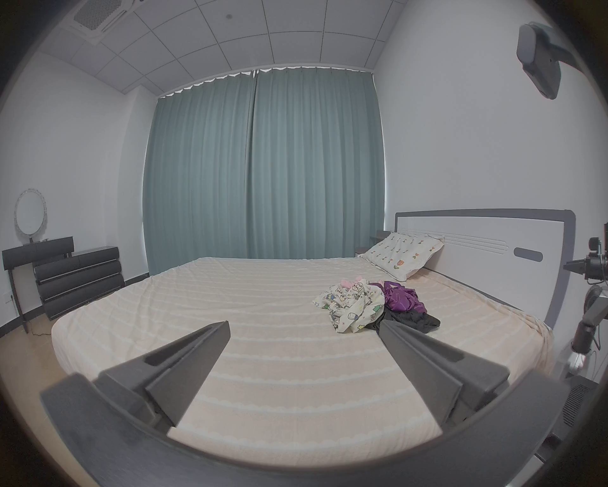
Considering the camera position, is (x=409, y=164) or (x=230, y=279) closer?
(x=230, y=279)

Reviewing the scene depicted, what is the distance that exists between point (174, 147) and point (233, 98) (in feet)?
3.40

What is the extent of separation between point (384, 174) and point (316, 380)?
207.4cm

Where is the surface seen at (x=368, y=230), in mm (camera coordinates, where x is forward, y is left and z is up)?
(1914, -785, 158)

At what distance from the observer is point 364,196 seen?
1.84m

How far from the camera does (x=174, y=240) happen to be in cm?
190.0

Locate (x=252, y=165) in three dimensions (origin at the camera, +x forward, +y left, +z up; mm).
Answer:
(1763, 596, 900)

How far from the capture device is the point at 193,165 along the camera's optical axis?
1751 millimetres

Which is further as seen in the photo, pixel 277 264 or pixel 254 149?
pixel 254 149

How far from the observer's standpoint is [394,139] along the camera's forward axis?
143.5cm

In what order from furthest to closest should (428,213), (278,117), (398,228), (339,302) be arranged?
(278,117) → (398,228) → (428,213) → (339,302)

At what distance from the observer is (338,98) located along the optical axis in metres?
1.63

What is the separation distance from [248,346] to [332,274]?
78.8cm

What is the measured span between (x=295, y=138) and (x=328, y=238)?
1242 mm

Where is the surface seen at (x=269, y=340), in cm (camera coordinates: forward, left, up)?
(46.4, 10.6, -30.3)

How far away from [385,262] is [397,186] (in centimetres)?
88.7

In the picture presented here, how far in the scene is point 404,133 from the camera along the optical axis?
4.088 feet

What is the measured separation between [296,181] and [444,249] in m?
1.55

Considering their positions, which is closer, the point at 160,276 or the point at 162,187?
the point at 160,276

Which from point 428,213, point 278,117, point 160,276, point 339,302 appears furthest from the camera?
point 278,117

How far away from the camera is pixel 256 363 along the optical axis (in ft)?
1.20

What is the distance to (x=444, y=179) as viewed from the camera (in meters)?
0.86

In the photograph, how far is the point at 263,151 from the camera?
1.74 metres
